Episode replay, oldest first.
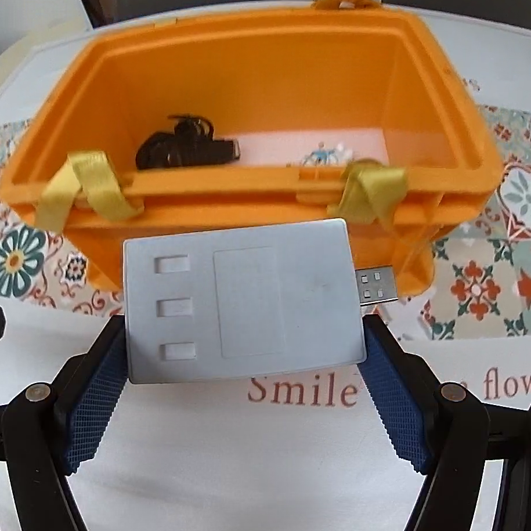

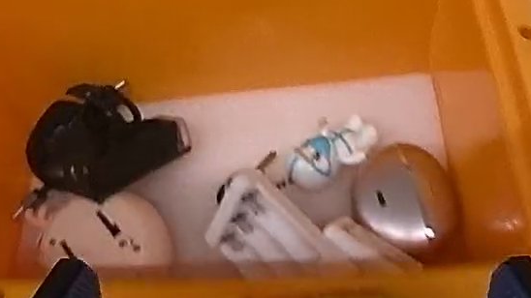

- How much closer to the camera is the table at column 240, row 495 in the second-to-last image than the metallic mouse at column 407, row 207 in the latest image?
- 3.2 inches
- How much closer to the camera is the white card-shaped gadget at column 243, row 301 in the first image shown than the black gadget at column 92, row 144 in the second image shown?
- 8.3 inches
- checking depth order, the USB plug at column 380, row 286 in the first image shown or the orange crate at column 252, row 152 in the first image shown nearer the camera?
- the USB plug
